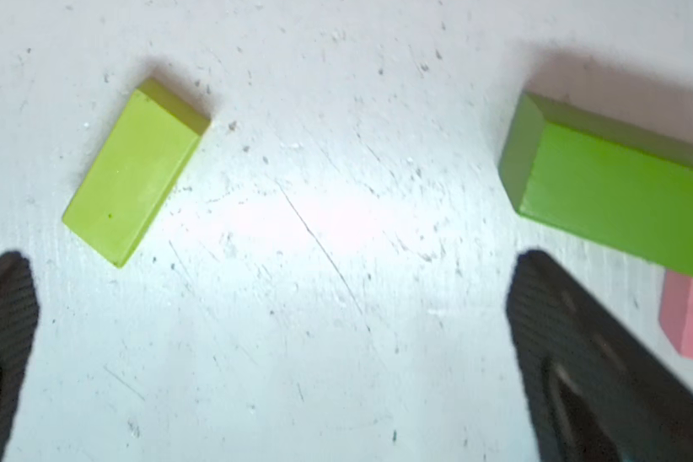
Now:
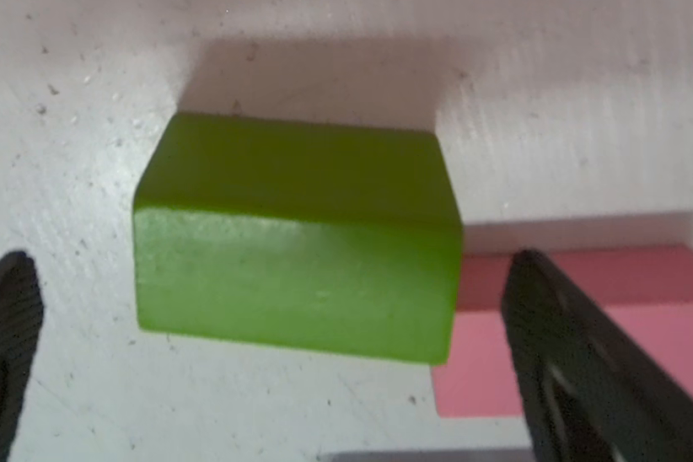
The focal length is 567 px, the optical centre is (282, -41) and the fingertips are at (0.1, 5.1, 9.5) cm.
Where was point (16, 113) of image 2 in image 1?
[405, 65]
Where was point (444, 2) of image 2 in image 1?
out of view
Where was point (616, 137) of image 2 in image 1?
out of view
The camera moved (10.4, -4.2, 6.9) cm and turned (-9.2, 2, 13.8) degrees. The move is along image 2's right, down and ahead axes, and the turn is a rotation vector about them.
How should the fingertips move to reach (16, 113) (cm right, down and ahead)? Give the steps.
Match in image 1: (405, 65)
Lens distortion: small
Corrected for the turn = (405, 65) rotated by (9.2, -2, -13.8) degrees = (394, -56)
Parallax in x = 394 - 16 = 378 px
Pixels from centre = 394 - 282 = 112 px
Depth = (focal length * move right - pixels from centre * move ahead) / parallax = (567 * 10.4 - 112 * 6.9) / 378 = (5896.8 - 772.8) / 378 = 5124 / 378 = 13.6 cm
Right of the camera: about -6.4 cm
Down from the camera: about 3.4 cm
Offset = (right, down, depth) - fingertips = (-6.4, 3.4, 13.6) - (0.1, 5.1, 9.5) = (-6.5, -1.7, 4.1) cm
Would the fingertips close on that exact spot? no
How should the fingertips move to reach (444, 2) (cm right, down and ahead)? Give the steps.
Match in image 1: out of view, so can't triangulate
Estimated depth: about 12.0 cm
Right of the camera = (x - centre x) * depth / focal length = (444 - 282) * 12.0 / 567 = 3.4 cm
Down from the camera = (y - centre y) * depth / focal length = (2 - (-41)) * 12.0 / 567 = 0.9 cm
Offset = (right, down, depth) - fingertips = (3.4, 0.9, 12.0) - (0.1, 5.1, 9.5) = (3.3, -4.2, 2.5) cm
Would the fingertips close on that exact spot? no
